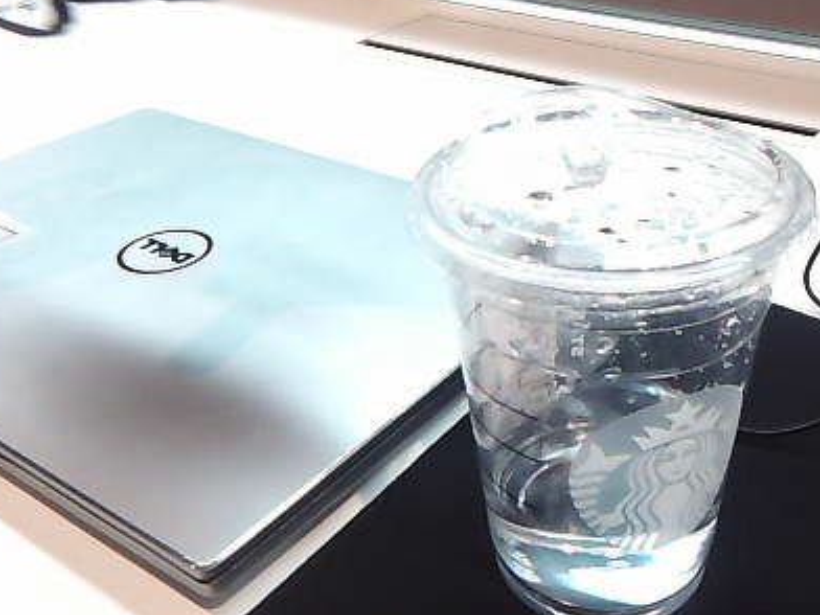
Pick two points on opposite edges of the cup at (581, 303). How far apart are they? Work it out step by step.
True size: about 13.6 cm
Edges: (500, 566), (645, 99)
Size in pixels = sqrt((645 - 500)^2 + (566 - 99)^2) = 489 px
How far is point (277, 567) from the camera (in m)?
0.286
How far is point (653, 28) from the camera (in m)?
0.754
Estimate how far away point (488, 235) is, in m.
0.206
